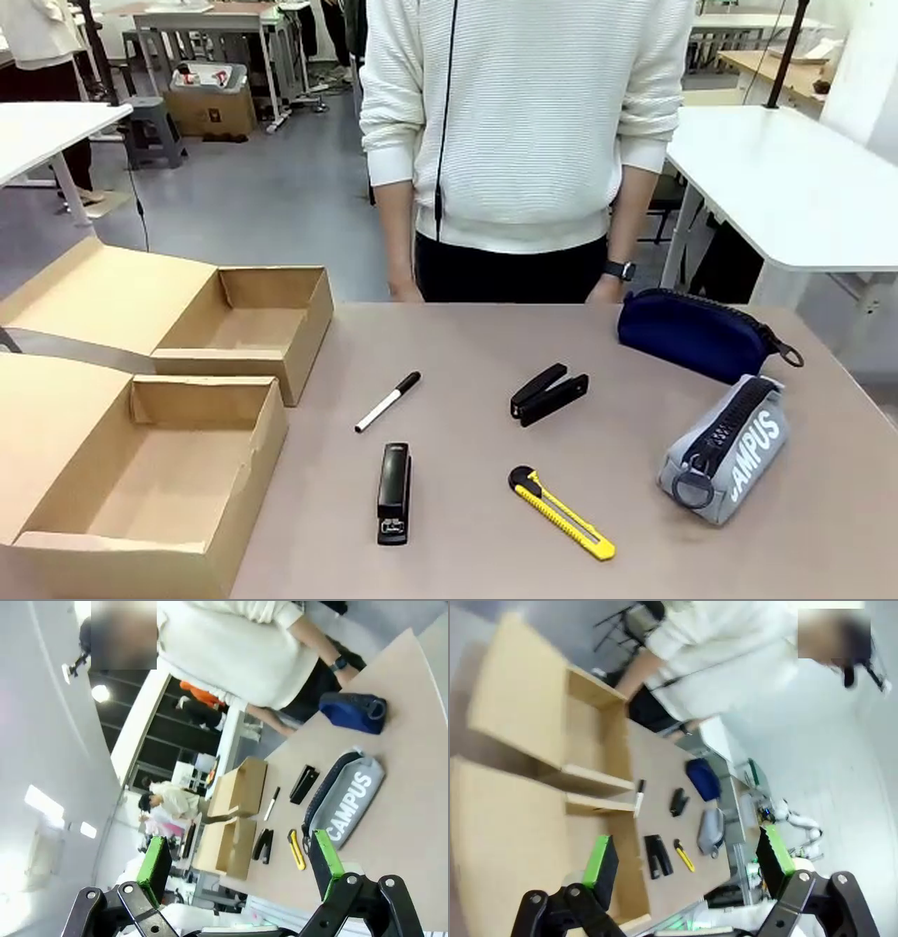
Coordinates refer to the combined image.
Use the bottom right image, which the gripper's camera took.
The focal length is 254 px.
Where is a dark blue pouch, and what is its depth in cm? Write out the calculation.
Pixel: (702, 779)
Edge pixels: (694, 786), (714, 772)
Size in pixels = sqrt((714 - 694)**2 + (786 - 772)**2) = 24 px
Physical size ~ 10.9 cm
Depth = focal length * physical size / size in pixels = 254 * 10.9 / 24 = 115.4 cm
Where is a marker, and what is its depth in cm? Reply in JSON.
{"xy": [640, 792], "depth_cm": 70.4}
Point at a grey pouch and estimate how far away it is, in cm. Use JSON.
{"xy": [710, 831], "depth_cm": 96.4}
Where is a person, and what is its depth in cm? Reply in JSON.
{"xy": [730, 658], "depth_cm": 73.1}
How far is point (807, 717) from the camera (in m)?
2.951
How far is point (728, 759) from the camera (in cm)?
178.8
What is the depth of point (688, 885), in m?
0.790
